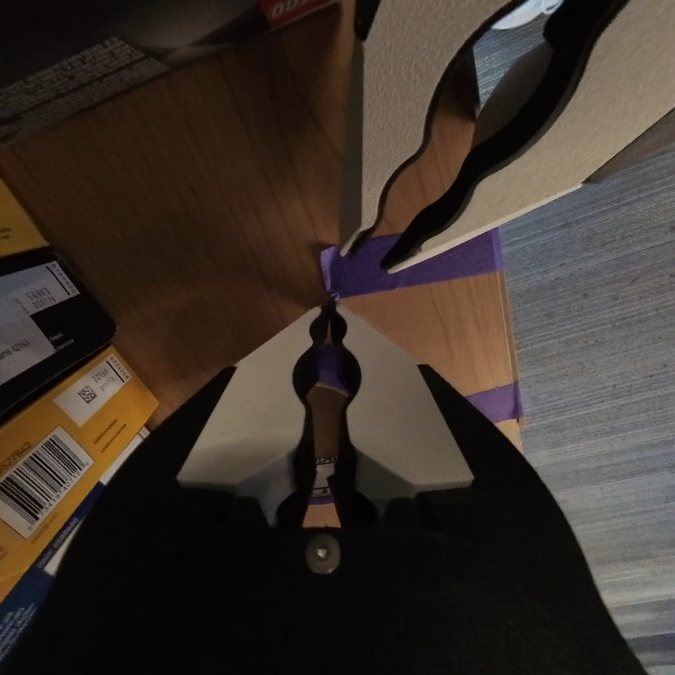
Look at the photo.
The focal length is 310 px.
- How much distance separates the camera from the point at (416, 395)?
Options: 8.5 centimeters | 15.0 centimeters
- 8.5 centimeters
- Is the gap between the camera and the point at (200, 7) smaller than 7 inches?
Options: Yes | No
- Yes
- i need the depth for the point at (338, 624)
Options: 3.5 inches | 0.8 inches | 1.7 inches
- 1.7 inches
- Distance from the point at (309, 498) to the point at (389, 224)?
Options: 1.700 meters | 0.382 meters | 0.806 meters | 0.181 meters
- 0.181 meters
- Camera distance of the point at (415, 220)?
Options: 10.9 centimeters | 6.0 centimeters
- 10.9 centimeters
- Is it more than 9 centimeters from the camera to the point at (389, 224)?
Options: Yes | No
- Yes
